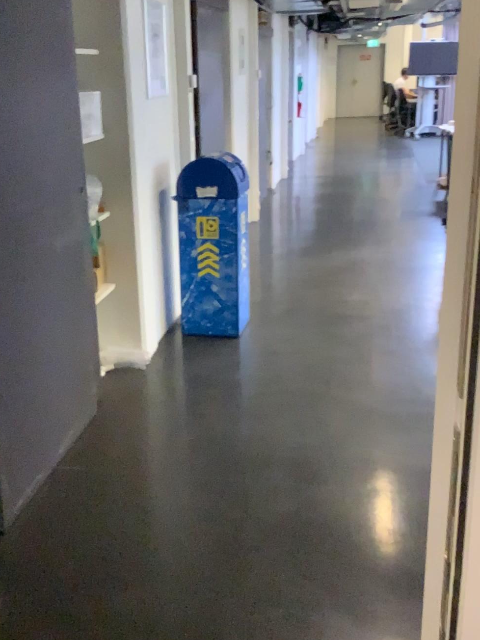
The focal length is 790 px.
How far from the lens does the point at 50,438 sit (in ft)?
10.4

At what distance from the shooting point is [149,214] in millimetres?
4560

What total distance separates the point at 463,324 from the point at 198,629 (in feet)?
5.91

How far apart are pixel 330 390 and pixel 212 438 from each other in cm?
77

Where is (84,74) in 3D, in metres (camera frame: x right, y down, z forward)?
(-0.76, -1.19, 3.77)

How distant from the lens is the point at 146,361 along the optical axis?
4444 millimetres

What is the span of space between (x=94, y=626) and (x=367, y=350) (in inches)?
102

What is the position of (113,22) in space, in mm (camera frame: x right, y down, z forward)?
(-628, -1475, 3875)

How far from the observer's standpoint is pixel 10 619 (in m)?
2.32

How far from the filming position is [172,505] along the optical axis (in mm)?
2945

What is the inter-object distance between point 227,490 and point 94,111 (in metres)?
2.01

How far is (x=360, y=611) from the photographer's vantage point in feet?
7.77

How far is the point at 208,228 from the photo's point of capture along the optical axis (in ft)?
15.1

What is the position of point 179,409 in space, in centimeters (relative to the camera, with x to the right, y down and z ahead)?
(-29, 43, 379)

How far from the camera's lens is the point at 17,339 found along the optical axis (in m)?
2.83

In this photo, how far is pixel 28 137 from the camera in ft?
9.40

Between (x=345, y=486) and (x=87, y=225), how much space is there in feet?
5.64
